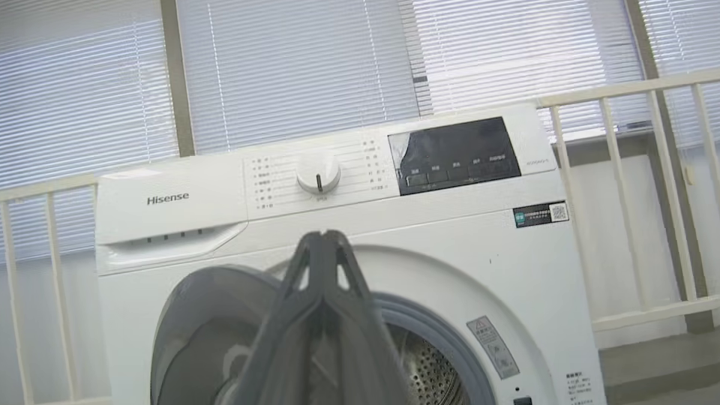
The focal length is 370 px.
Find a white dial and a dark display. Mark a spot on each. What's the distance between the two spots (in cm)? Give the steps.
White dial: pixel (318, 175), depth: about 44.0 cm
Dark display: pixel (453, 154), depth: about 45.3 cm
Offset across the image: about 16.6 cm
Depth offset = 45.3 - 44.0 = 1.3 cm
Straight-line distance = sqrt(offset across the image^2 + depth offset^2) = sqrt(16.6^2 + 1.3^2) = 16.7 cm
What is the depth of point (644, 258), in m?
1.26
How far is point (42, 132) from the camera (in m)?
1.40
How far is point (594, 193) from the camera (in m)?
1.31
